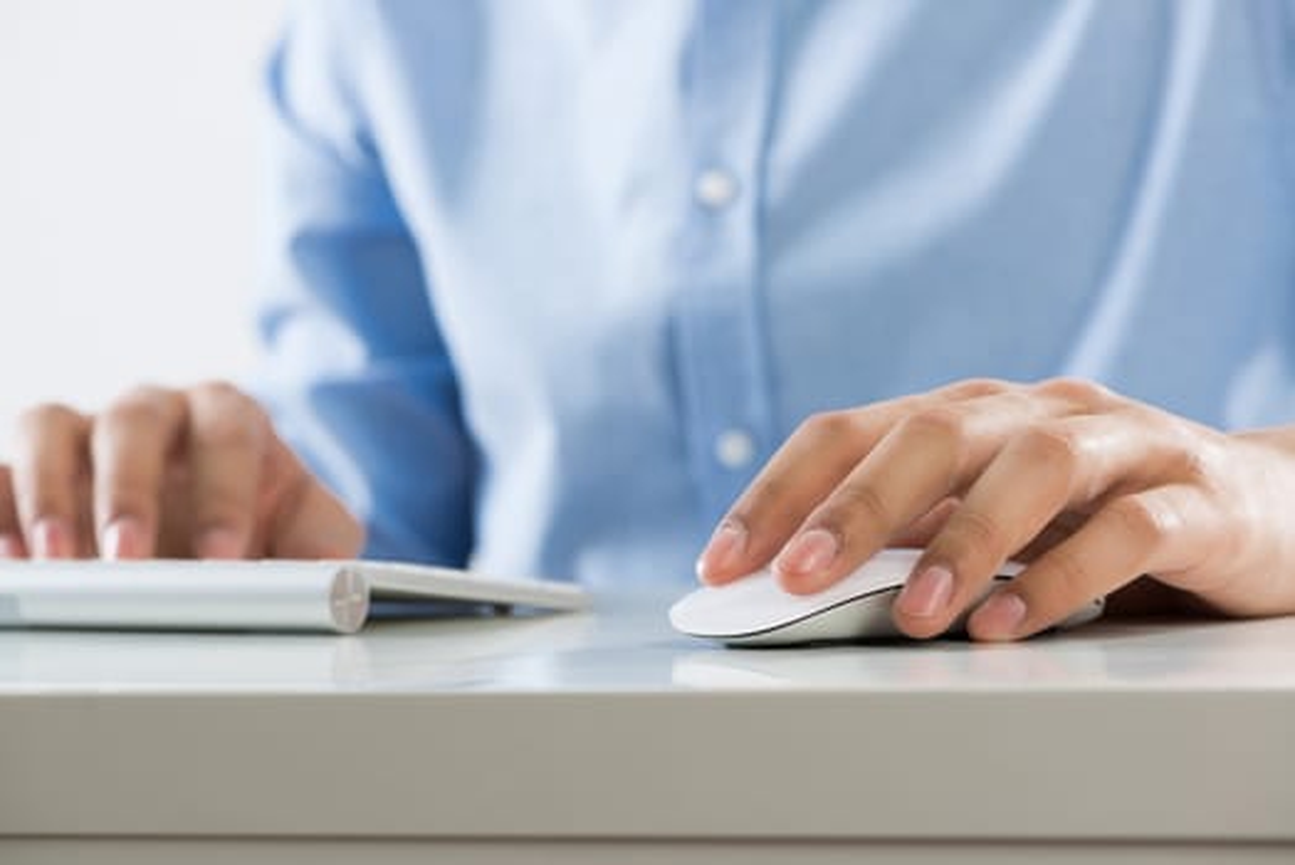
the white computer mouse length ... 10 centimeters
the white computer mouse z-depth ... 70 centimeters
